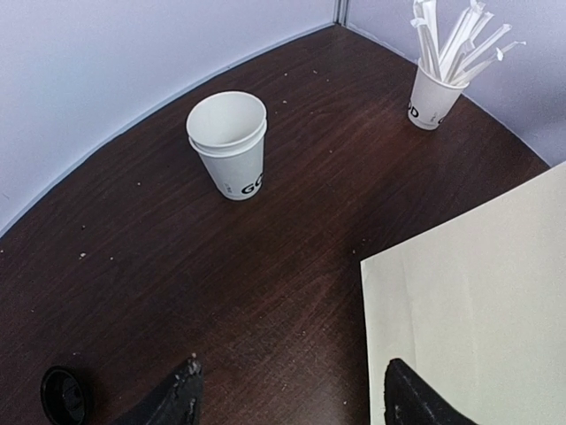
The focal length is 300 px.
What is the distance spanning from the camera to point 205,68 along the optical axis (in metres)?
0.54

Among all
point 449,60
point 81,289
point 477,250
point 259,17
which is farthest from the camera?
point 259,17

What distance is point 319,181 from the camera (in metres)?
0.42

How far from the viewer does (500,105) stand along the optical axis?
50.5 centimetres

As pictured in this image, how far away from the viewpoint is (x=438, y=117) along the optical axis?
44.0 centimetres

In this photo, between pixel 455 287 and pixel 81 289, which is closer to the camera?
pixel 455 287

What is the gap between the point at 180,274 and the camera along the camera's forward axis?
1.154ft

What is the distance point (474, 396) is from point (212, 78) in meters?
0.62

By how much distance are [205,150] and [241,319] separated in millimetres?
192

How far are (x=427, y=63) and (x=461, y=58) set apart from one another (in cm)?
8.3

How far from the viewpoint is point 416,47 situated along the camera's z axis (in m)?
0.59

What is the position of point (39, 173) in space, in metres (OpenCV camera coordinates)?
(-0.456, -0.088, 0.402)

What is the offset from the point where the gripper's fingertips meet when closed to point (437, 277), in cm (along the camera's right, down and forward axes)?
(11.5, -0.9, 12.1)

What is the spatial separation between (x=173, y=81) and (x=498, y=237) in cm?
57.5

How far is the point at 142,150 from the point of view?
0.45 m

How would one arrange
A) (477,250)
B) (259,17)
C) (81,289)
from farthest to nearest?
(259,17) → (81,289) → (477,250)

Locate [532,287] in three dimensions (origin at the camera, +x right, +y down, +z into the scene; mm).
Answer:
(155, 42, 144)

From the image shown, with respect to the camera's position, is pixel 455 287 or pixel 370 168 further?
pixel 370 168

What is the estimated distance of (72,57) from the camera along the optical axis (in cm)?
32.7

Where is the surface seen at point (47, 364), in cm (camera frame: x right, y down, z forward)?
(-33.7, 19.7, 28.3)

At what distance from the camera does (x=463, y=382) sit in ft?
0.55

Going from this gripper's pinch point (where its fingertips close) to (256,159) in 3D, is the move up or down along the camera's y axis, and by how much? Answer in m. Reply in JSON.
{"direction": "up", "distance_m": 0.125}

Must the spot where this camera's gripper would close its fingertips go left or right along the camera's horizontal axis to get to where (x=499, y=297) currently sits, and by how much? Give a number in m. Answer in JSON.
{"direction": "right", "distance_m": 0.140}

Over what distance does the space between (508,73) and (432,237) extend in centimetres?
51.0

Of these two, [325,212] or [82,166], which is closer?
[325,212]

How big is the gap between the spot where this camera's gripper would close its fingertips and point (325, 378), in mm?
240

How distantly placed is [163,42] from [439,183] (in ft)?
1.72
